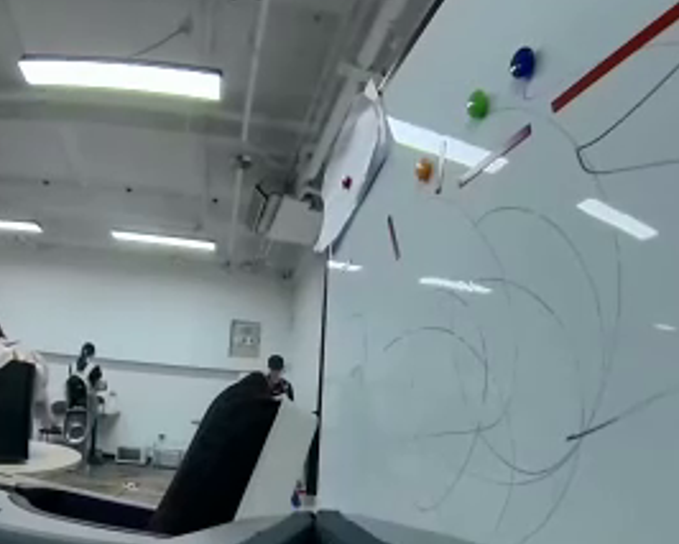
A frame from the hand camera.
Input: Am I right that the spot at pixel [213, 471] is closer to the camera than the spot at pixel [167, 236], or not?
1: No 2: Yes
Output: 2
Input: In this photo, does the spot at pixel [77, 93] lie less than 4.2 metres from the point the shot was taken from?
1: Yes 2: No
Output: 1
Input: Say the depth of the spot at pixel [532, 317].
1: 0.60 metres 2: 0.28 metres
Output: 2
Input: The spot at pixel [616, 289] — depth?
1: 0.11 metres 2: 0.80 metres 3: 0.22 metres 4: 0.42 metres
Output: 3
